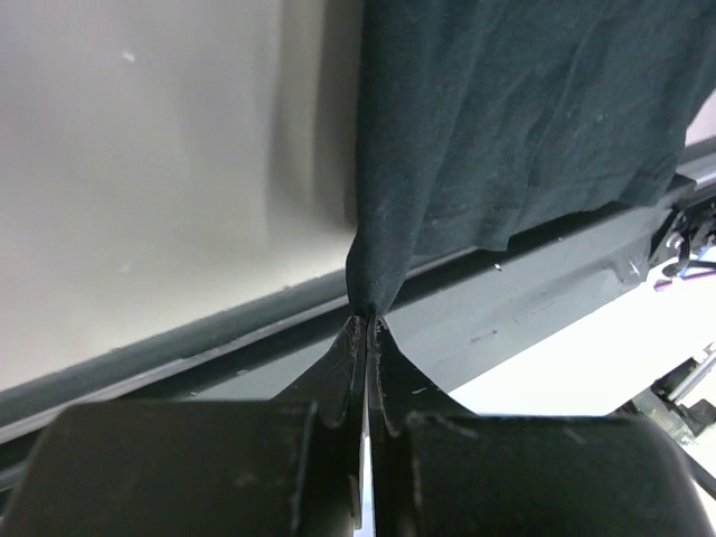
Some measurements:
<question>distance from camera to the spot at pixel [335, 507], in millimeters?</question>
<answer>around 58 mm</answer>
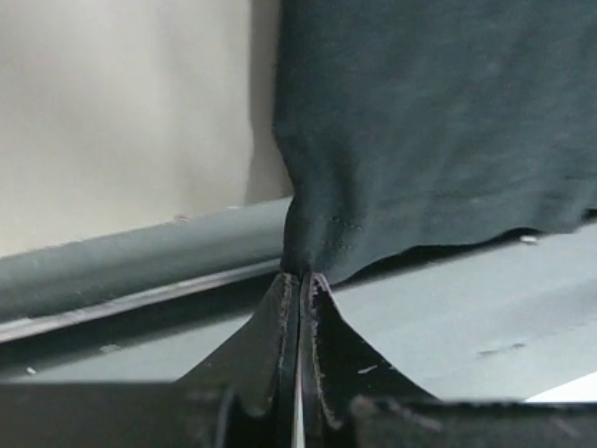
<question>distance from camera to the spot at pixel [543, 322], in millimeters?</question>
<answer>around 248 mm</answer>
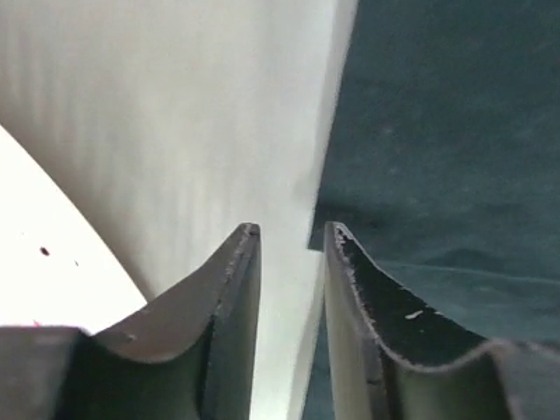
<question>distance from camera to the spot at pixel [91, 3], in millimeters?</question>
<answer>around 181 mm</answer>
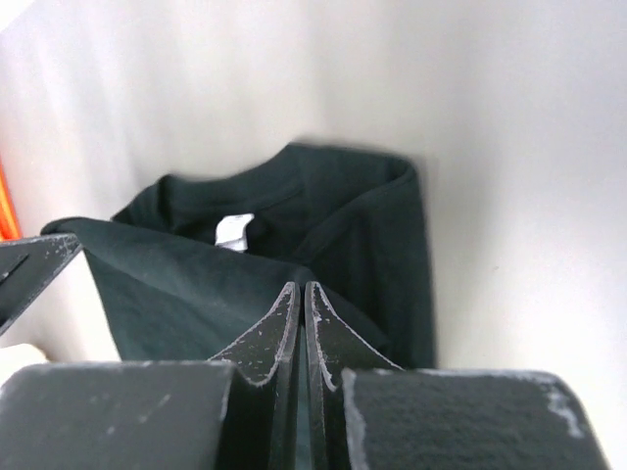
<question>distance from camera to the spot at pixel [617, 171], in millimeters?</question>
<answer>around 163 mm</answer>
